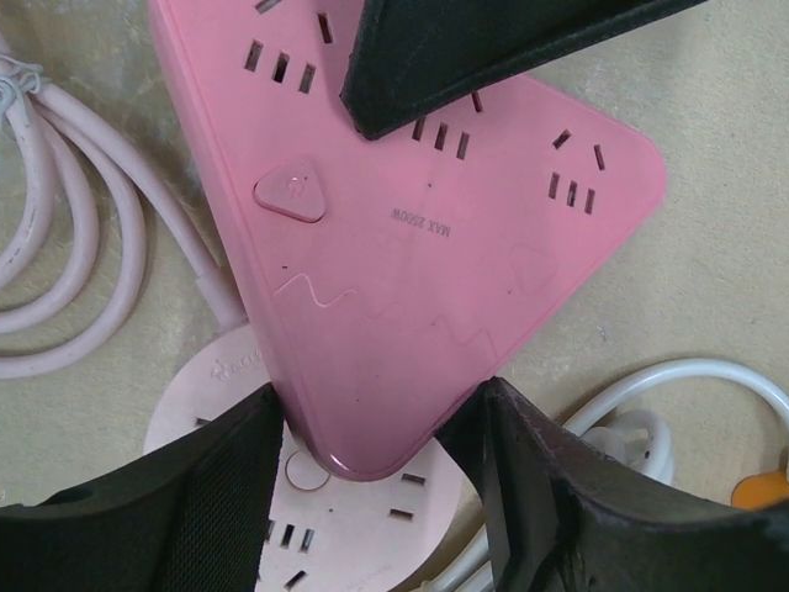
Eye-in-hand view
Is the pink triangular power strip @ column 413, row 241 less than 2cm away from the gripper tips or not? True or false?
False
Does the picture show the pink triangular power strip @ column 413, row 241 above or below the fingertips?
Above
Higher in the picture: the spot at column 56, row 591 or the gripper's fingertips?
The gripper's fingertips
